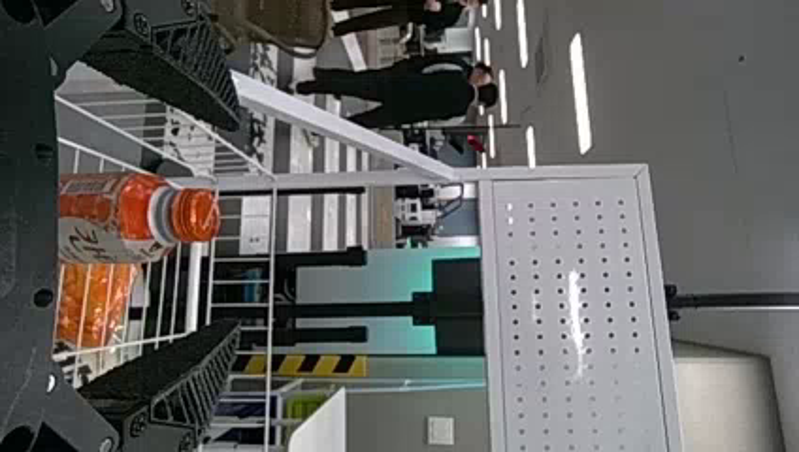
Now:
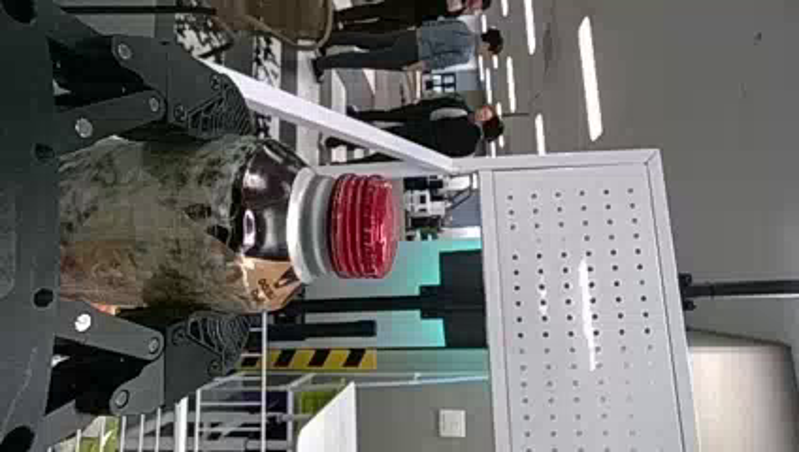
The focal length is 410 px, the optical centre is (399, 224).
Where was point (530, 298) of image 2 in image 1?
[526, 302]
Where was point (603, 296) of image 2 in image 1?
[594, 301]
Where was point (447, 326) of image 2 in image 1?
[439, 333]
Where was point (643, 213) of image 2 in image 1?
[632, 224]
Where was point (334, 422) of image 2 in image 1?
[323, 428]
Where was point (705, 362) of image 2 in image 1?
[689, 373]
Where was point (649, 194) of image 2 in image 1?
[638, 206]
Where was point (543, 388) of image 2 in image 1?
[537, 388]
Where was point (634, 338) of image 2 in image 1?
[622, 341]
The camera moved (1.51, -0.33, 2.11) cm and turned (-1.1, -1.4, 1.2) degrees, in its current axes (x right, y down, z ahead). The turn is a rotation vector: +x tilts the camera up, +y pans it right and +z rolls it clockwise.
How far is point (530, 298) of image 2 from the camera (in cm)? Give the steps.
In image 1: (526, 302)
Lens distortion: small
Without the rotation = (526, 302) rotated by (1.1, 1.4, -1.2) degrees = (538, 292)
Shift in x = 538 - 530 = 8 px, too small to triangulate
Depth by eye ≈ 41.5 cm
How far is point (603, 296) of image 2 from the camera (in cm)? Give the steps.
In image 1: (594, 301)
Lens distortion: small
Without the rotation = (594, 301) rotated by (1.1, 1.4, -1.2) degrees = (607, 290)
Shift in y = 290 - 296 = -6 px, too small to triangulate
Depth by eye ≈ 40.8 cm
